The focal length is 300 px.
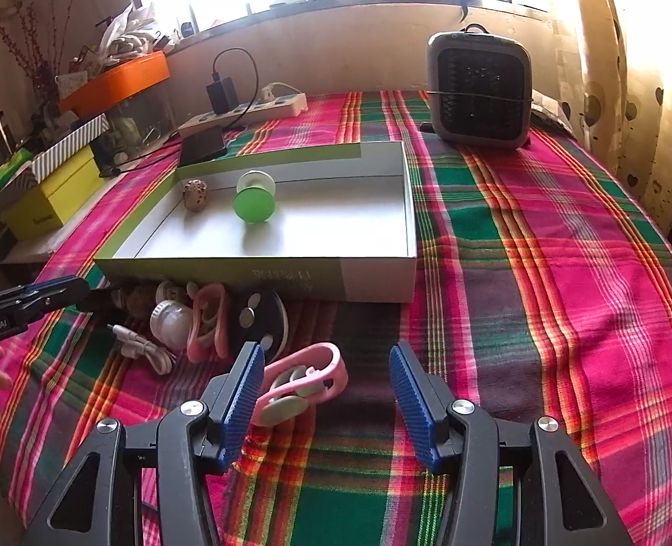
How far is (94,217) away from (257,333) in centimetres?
39.1

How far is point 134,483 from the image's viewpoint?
5.3 centimetres

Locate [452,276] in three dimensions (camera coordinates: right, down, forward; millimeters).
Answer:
(72, 2, 175)

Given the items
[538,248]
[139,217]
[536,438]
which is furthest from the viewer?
[139,217]

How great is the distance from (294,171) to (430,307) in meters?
0.184

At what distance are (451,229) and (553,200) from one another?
0.119 m

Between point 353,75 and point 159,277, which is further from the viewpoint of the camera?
point 353,75

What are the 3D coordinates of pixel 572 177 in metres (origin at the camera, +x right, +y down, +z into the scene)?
(0.260, -0.105, 0.243)

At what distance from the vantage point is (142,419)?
0.132 metres

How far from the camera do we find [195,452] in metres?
0.061

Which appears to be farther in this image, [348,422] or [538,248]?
[538,248]

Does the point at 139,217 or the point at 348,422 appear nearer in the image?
the point at 348,422

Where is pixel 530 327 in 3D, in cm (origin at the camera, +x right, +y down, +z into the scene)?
(10.9, 3.0, 14.2)

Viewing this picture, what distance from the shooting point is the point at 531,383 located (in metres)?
0.119

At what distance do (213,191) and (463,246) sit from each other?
251mm

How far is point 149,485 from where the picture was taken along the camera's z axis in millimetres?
104

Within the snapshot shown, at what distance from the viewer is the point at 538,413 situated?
0.109m

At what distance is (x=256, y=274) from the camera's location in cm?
16.5

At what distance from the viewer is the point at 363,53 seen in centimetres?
49.4

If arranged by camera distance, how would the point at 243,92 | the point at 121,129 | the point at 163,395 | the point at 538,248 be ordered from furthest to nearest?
the point at 243,92
the point at 121,129
the point at 538,248
the point at 163,395

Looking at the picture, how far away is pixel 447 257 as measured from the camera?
186 mm

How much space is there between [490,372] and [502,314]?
3.9 centimetres

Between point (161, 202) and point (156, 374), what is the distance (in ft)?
0.624
